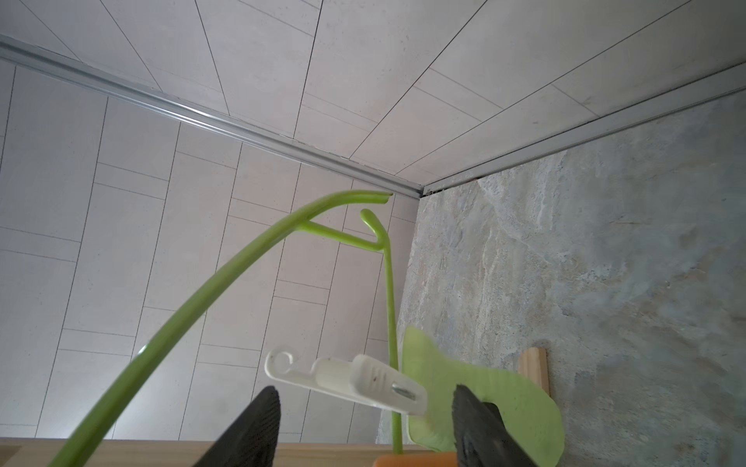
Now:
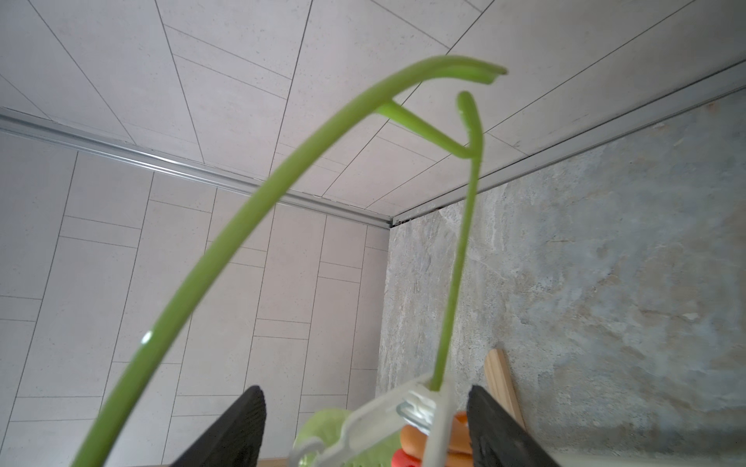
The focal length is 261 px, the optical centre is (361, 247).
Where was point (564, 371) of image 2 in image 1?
[610, 373]
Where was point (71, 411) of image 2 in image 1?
[109, 346]
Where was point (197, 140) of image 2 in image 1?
[222, 88]
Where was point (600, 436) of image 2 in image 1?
[647, 452]
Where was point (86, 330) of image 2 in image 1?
[120, 275]
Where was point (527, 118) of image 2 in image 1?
[608, 64]
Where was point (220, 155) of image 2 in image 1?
[244, 106]
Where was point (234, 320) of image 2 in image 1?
[255, 278]
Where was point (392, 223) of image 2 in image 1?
[422, 193]
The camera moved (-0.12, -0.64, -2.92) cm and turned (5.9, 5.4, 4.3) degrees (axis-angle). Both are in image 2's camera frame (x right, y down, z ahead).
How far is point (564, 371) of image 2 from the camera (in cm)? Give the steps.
Same point in image 1: (610, 373)
Lens distortion: small, but non-square pixels can throw off triangulation
Estimated depth ≈ 29.2 cm
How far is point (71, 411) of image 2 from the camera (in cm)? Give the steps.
Same point in image 1: (109, 346)
Lens distortion: small, but non-square pixels can throw off triangulation
Estimated depth ≈ 48.6 cm
